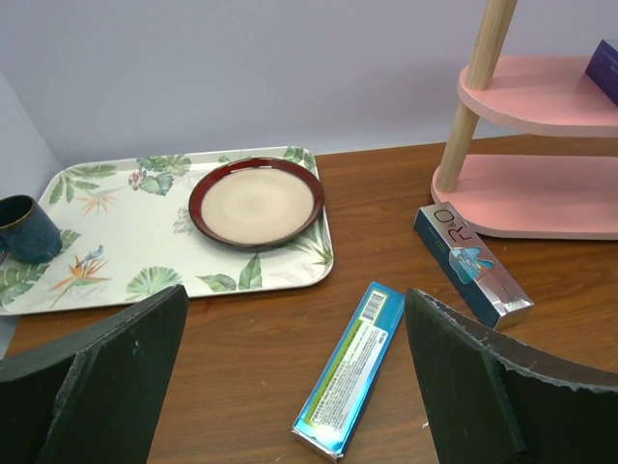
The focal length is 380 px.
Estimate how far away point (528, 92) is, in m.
0.444
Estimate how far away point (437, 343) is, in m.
0.111
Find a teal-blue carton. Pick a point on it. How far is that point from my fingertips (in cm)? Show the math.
Where the fingertips would meet: at (294, 297), depth ≈ 14.8 cm
Teal-blue carton: at (326, 420), depth ≈ 34.3 cm
Ahead = object depth − fingertip depth = 34.3 − 14.8 = 19.5 cm
Right of the fingertips ≈ 1.9 cm
Down from the fingertips ≈ 14.6 cm
Straight-line distance = √(ahead² + right² + down²) = √(19.5² + 1.9² + 14.6²) = 24.4 cm
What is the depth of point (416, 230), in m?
0.555
